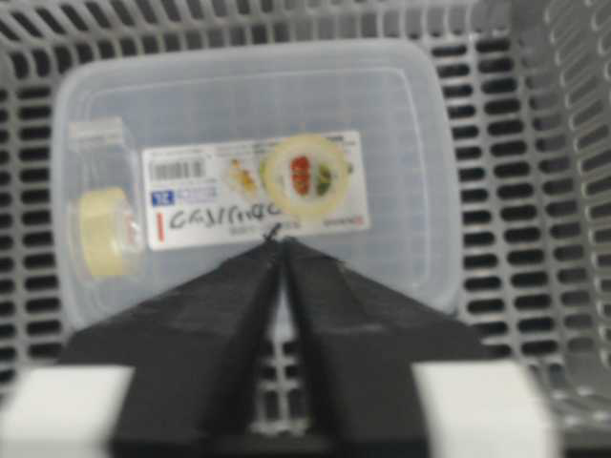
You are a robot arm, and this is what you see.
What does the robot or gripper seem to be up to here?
It seems to be reaching into the basket, perhaps to pick up or put down an item on the plastic container.
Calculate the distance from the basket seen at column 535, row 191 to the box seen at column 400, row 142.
12.3 cm
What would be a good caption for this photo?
A dark gripper reaches over a clear plastic container with a printed label, sitting in a grey slatted basket.
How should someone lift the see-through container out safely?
Hold it by opposite sides and keep it level, so the loose things resting on it don't slide off.
